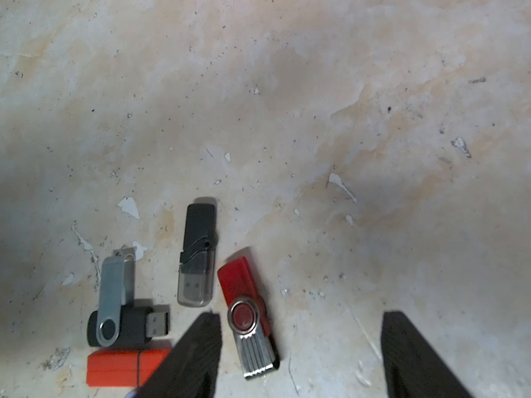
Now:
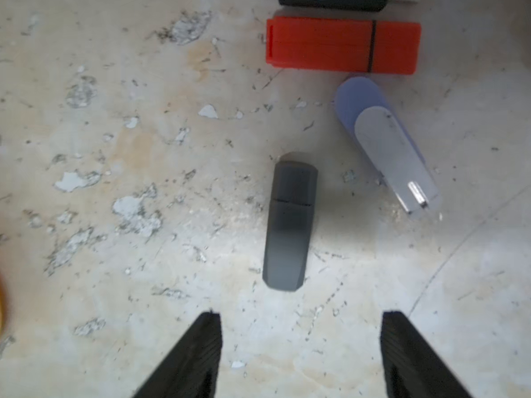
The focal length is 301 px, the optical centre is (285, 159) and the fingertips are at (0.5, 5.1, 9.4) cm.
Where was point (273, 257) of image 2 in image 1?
out of view
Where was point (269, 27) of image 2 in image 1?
[88, 361]
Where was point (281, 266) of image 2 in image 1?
out of view
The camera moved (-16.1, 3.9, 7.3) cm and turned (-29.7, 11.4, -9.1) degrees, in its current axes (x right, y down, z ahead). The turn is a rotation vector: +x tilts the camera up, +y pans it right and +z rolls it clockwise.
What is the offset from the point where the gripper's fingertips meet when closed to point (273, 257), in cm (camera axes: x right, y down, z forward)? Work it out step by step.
In image 1: out of view, so can't triangulate
Depth ≈ 13.0 cm
Right of the camera ≈ -0.5 cm
Down from the camera ≈ 3.9 cm
From the fingertips = (right, down, depth) - fingertips = (-0.5, 3.9, 13.0) - (0.5, 5.1, 9.4) = (-1.0, -1.2, 3.6) cm
Is that point where the fingertips would close? no
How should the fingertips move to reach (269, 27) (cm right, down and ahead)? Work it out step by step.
In image 1: (88, 361)
Lens distortion: small
Without the rotation = (88, 361) rotated by (29.7, -11.4, 9.1) degrees = (14, 160)
Parallax in x = 14 - 269 = -255 px
Pixels from centre = 14 - 285 = -271 px
Depth = (focal length × move right - pixels from centre × move ahead) / parallax = (301 × (-16.1) - (-271) × 7.3) / (-255) = (-4846.1 - (-1978.3)) / (-255) = -2867.8 / (-255) = 11.2 cm
Right of the camera ≈ -0.6 cm
Down from the camera ≈ -4.6 cm
From the fingertips = (right, down, depth) - fingertips = (-0.6, -4.6, 11.2) - (0.5, 5.1, 9.4) = (-1.1, -9.7, 1.8) cm
Is that point where the fingertips would close? no
